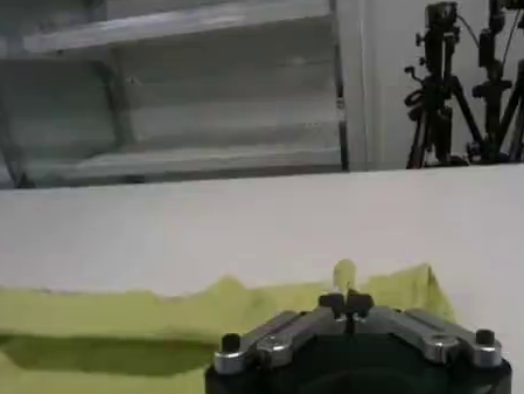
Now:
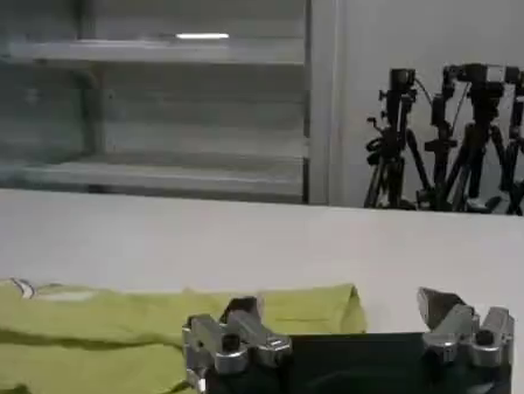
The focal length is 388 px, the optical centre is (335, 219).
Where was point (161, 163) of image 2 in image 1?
[191, 145]
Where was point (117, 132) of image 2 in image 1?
[144, 119]
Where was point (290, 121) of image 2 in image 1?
[319, 83]
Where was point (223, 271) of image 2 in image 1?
[267, 264]
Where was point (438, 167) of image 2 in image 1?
[490, 114]
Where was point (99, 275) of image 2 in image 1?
[127, 281]
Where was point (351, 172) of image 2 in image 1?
[391, 132]
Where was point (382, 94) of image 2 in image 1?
[419, 38]
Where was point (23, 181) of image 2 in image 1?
[61, 180]
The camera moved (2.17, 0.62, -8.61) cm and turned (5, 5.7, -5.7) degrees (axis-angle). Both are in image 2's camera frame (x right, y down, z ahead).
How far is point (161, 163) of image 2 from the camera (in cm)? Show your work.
In image 1: (191, 145)
Lens distortion: small
Corrected for the turn = (191, 145) rotated by (-5, -5.7, 5.7) degrees = (155, 161)
Shift in x = 155 - 161 = -6 px, too small to triangulate
Depth: about 132.9 cm
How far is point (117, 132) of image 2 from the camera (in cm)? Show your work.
In image 1: (144, 119)
Lens distortion: small
Corrected for the turn = (144, 119) rotated by (-5, -5.7, 5.7) degrees = (108, 129)
Shift in x = 108 - 117 = -9 px, too small to triangulate
Depth: about 151.6 cm
